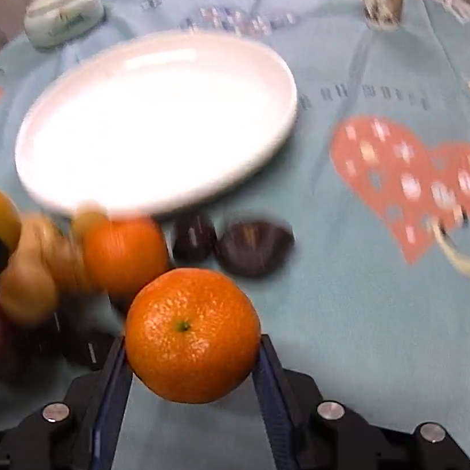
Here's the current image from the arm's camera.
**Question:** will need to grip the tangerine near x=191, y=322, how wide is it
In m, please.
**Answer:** 0.043

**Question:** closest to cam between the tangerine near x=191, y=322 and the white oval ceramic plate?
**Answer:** tangerine

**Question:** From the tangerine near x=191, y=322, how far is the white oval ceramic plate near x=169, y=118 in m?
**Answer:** 0.247

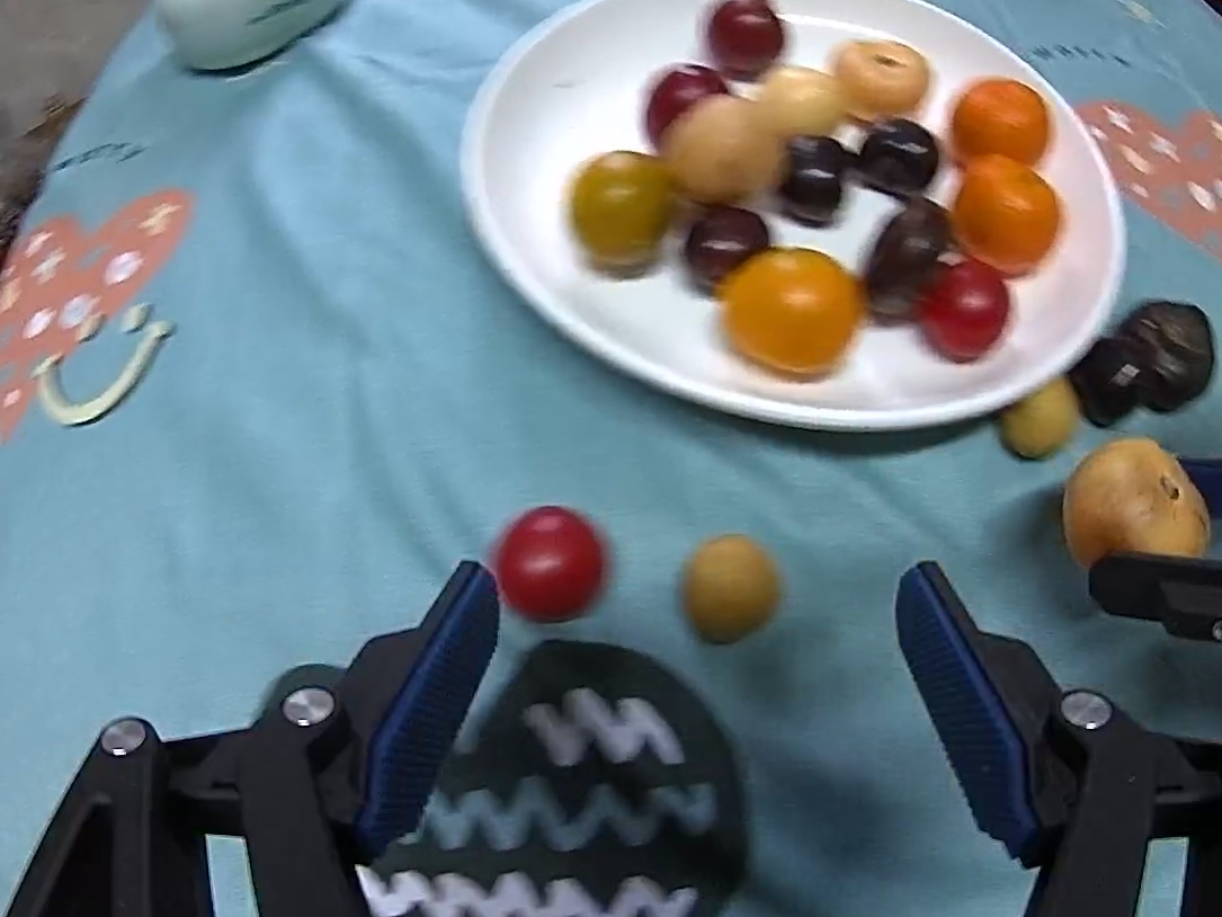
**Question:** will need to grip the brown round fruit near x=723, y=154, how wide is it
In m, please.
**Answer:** 0.035

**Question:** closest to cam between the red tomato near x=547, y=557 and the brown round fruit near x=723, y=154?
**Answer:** red tomato

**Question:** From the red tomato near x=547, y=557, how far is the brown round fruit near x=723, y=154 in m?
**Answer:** 0.134

